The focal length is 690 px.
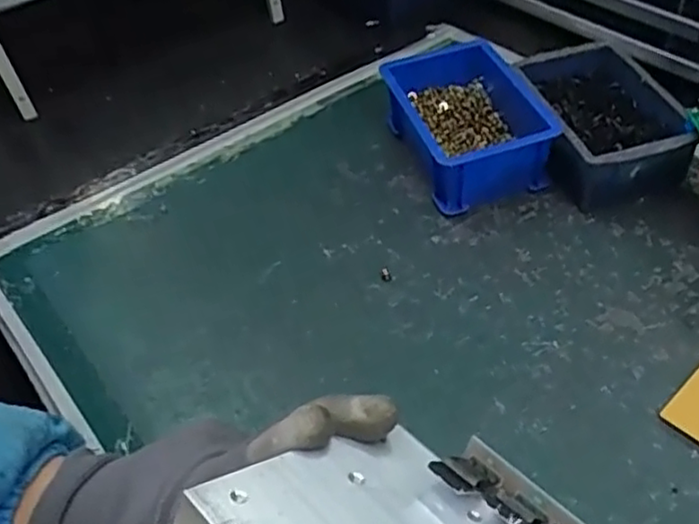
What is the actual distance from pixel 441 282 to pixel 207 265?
181 mm

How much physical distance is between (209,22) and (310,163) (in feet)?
0.937

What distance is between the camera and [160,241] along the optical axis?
22.10 inches

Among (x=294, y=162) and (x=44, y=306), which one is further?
(x=294, y=162)

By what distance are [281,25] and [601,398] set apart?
0.568 meters

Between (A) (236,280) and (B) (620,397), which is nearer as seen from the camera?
(B) (620,397)

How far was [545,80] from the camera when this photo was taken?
0.578 m

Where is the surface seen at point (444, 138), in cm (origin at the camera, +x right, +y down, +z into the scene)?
(8.0, -10.3, 57.7)

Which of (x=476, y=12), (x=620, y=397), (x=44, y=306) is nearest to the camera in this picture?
(x=620, y=397)

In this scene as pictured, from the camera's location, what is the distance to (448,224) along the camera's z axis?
519mm

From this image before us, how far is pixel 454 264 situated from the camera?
19.33 inches

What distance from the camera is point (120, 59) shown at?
0.793 meters

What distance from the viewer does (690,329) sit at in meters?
0.429

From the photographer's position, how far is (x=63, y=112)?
28.52 inches

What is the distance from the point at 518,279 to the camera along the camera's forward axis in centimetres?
47.4

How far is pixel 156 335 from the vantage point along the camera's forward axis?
19.99 inches

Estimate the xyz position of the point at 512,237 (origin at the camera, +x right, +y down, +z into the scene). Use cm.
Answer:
(12.0, -1.8, 50.1)

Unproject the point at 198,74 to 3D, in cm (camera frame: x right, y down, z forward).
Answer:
(-17.0, -21.2, 80.6)

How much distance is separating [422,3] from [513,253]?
0.384m

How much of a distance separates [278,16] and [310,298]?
0.416m

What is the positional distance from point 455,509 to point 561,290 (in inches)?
9.93

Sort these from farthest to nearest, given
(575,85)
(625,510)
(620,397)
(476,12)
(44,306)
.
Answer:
(476,12) > (575,85) > (44,306) > (620,397) > (625,510)

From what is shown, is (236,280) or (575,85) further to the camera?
(575,85)
